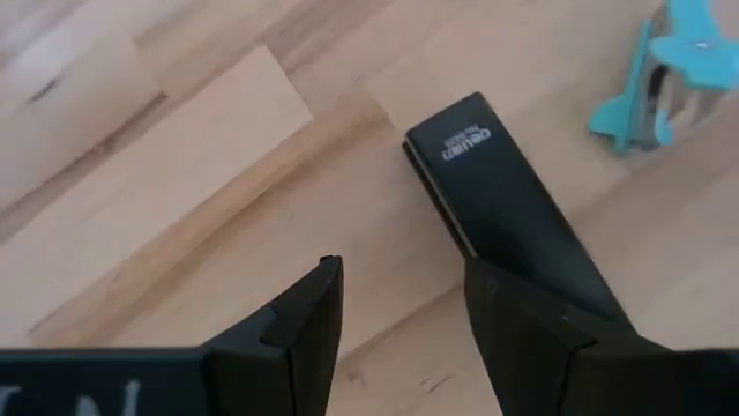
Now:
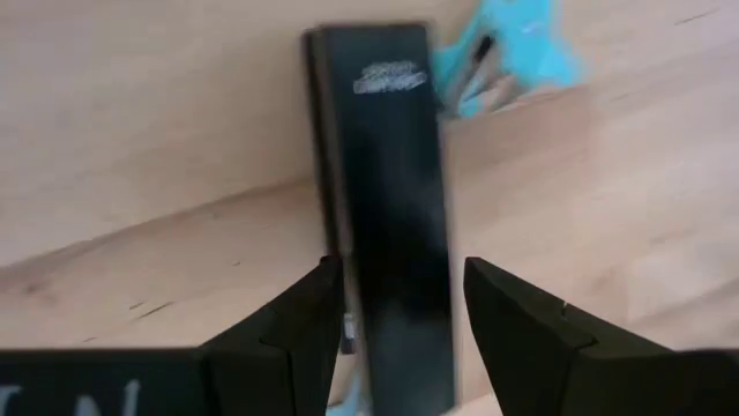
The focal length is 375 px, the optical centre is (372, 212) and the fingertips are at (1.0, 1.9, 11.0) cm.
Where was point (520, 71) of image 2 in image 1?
[705, 83]
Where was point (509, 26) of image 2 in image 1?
[673, 55]
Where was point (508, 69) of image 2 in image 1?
[695, 84]
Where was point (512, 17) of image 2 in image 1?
[677, 46]
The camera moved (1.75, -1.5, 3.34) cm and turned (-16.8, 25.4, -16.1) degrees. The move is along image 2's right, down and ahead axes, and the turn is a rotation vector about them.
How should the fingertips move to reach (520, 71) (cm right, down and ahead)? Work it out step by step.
Same point in image 1: (705, 83)
Lens distortion: small, but there's too little parallax to triangulate reliably
Estimated depth ~ 9.5 cm
Right of the camera = (x - centre x) * depth / focal length = (520 - 372) * 9.5 / 375 = 3.7 cm
Down from the camera = (y - centre y) * depth / focal length = (71 - 212) * 9.5 / 375 = -3.6 cm
From the fingertips = (right, down, depth) - fingertips = (3.7, -3.6, 9.5) - (1.0, 1.9, 11.0) = (2.7, -5.5, -1.5) cm
Would closing now pinch that exact spot? no
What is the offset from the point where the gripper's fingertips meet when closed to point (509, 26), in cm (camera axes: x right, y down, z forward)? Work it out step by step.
Same point in image 1: (673, 55)
Lens distortion: small, but there's too little parallax to triangulate reliably
Estimated depth ~ 9.4 cm
Right of the camera = (x - centre x) * depth / focal length = (509 - 372) * 9.4 / 375 = 3.4 cm
Down from the camera = (y - centre y) * depth / focal length = (26 - 212) * 9.4 / 375 = -4.7 cm
From the fingertips = (right, down, depth) - fingertips = (3.4, -4.7, 9.4) - (1.0, 1.9, 11.0) = (2.4, -6.6, -1.6) cm
Would closing now pinch that exact spot? no
